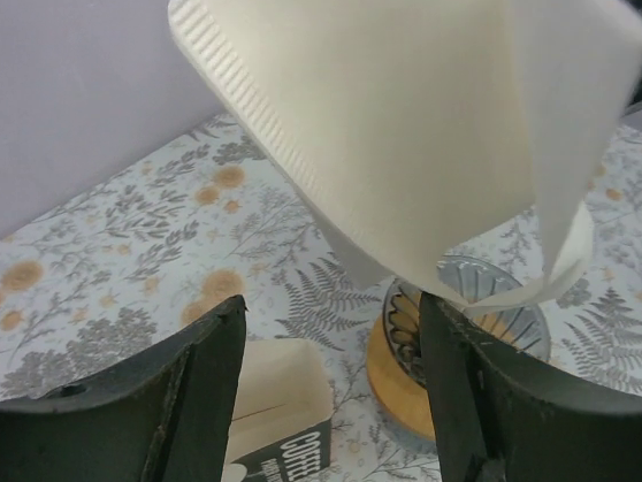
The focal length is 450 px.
The estimated depth of the spot at pixel x=112, y=74 from the camera is 0.538 metres.
The spot at pixel x=557, y=404 is at a depth of 0.057 metres.
The spot at pixel x=140, y=467 appears at a camera distance of 0.070 metres.
In this image, the depth of the spot at pixel x=222, y=403 is roughly 0.119 metres.
